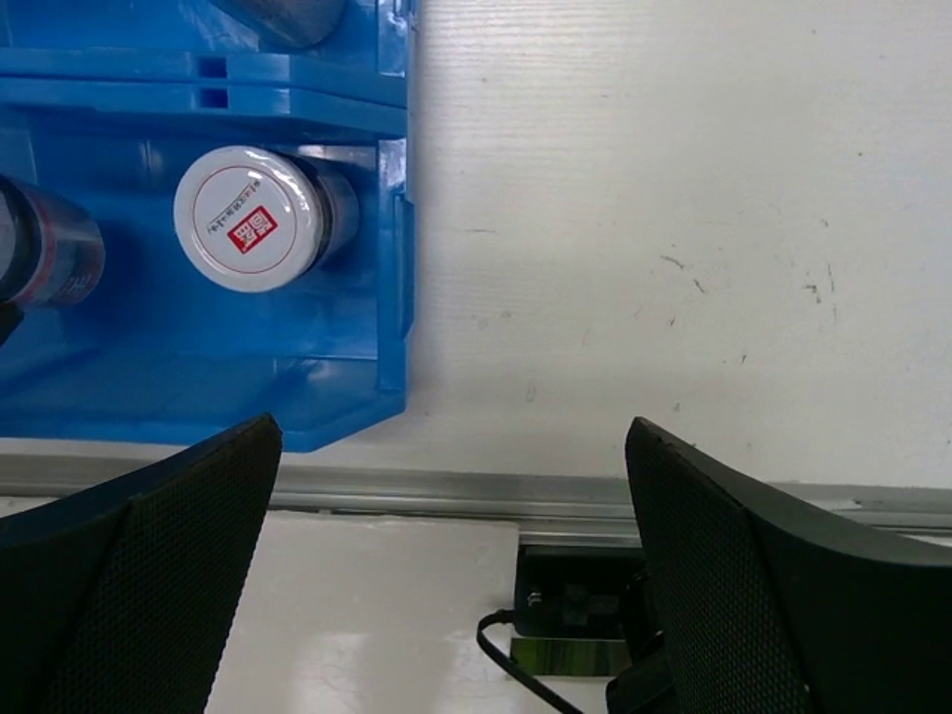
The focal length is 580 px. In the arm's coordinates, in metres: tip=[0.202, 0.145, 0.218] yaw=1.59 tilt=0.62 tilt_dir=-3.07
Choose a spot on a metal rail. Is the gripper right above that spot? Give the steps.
Metal rail: pixel (446, 491)
Going straight down, the gripper lands at: (481, 301)
Error right in the image ~ -0.021 m
Error up in the image ~ -0.129 m
Image right, in the arm's axes = (cos(yaw), sin(yaw)) = (cos(1.59), sin(1.59)) = (-0.019, 1.000)
Image up, in the arm's axes = (-sin(yaw), cos(yaw)) = (-1.000, -0.019)
Move = error right * image right + error up * image up = -0.021 * (-0.019, 1.000) + (-0.129) * (-1.000, -0.019) = (0.129, -0.019) m
New position = tip + move = (0.202, 0.145) + (0.129, -0.019) = (0.331, 0.126) m
Distance to move = sqrt(0.129**2 + (-0.019)**2) = 0.130 m
Lined up (within 0.02 m)? 0.130 >= 0.02, so no
